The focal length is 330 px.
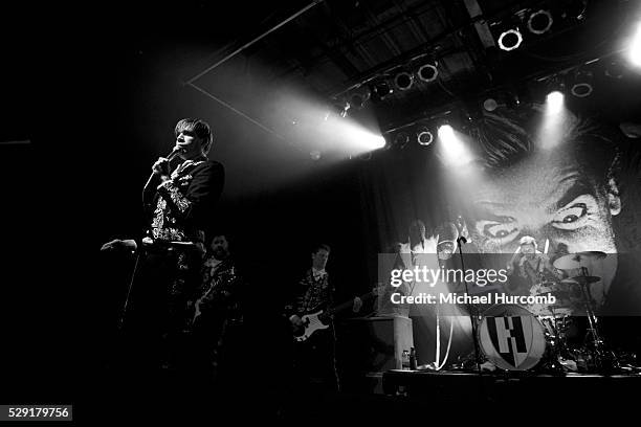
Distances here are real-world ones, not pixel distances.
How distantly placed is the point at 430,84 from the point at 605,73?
9.15 ft

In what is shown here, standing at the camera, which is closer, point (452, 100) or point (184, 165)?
point (184, 165)

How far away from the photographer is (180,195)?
2207 millimetres

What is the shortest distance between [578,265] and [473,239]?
1686 millimetres

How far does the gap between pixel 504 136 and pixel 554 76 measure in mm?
1201

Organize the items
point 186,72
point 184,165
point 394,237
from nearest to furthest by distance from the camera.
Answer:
1. point 184,165
2. point 186,72
3. point 394,237

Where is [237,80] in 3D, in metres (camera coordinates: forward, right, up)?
(5.78, -1.44, 2.31)

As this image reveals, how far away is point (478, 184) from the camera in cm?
641

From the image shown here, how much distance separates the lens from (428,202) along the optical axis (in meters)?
6.70

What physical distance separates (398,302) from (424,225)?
161cm

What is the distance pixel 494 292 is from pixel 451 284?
777 mm

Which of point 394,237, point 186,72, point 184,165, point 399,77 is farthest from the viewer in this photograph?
point 394,237

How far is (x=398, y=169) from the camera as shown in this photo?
7.24m

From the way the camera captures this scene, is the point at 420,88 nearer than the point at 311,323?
No

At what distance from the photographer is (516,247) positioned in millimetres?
5664

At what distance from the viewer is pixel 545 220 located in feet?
18.4

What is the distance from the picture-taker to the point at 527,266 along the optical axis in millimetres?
5391

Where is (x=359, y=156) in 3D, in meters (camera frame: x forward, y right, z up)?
(7.53, 0.89, 1.29)

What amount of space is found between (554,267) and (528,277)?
39 centimetres

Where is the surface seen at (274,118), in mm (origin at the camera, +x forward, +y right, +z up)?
(6559, -895, 1862)

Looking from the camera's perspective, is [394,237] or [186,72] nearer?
[186,72]

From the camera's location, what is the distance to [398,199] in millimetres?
7008

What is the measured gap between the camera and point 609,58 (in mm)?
5113
